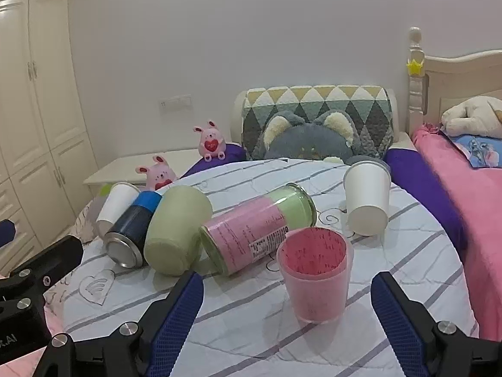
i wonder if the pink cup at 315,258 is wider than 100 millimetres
no
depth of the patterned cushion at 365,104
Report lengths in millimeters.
around 1018 millimetres
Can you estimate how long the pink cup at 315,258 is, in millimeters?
around 88 millimetres
